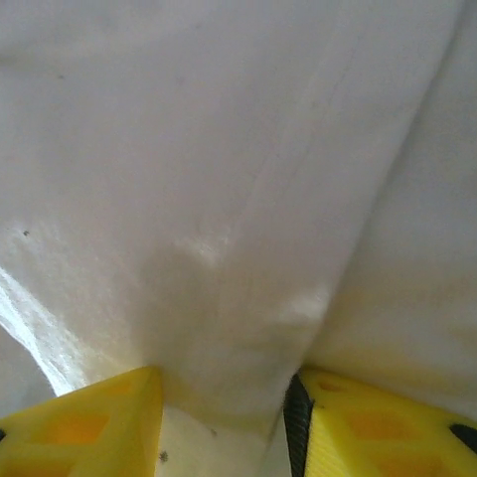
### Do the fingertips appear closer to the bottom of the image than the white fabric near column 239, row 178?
Yes.

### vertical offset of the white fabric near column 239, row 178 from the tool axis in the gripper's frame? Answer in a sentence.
Move the gripper 4.2 cm up.

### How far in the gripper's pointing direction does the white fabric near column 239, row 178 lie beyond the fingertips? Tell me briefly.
Estimated 2.9 cm.

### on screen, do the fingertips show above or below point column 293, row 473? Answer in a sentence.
In the image, the fingertips are above point column 293, row 473.

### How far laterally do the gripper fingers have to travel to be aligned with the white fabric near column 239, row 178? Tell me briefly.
Close to 0.4 cm right.

